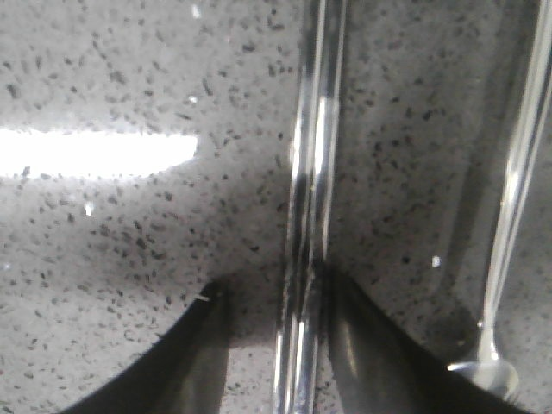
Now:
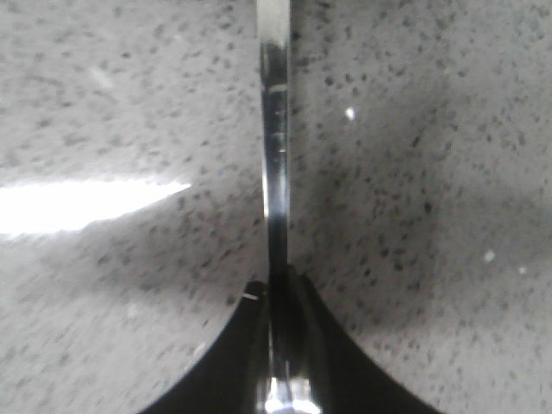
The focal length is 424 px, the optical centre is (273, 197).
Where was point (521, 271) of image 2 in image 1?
out of view
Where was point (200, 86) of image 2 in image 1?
[428, 14]
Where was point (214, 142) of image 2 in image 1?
[429, 81]
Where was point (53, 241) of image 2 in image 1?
[237, 182]
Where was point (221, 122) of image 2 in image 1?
[442, 57]
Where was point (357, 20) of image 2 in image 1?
out of view
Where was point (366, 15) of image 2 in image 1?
out of view
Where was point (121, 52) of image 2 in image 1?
out of view
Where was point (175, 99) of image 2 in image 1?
[397, 28]
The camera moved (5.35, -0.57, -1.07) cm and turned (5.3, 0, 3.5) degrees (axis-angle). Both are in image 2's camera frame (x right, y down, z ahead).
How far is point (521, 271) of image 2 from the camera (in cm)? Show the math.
Match in image 1: out of view, so can't triangulate
Estimated depth ≈ 13.6 cm
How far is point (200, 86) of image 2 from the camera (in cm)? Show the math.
Match in image 1: (428, 14)
Lens distortion: small
Without the rotation = (428, 14) rotated by (-5.3, 0, -3.5) degrees = (413, 50)
Shift in x = 413 − 200 = 213 px
Pixels from centre = 413 − 273 = 140 px
Depth = (focal length × move right − pixels from centre × move ahead) ÷ shift = (424 × 5.35 − 140 × (-1.07)) ÷ 213 = (2268.4 − (-149.8)) ÷ 213 = 2418.2 ÷ 213 = 11.4 cm
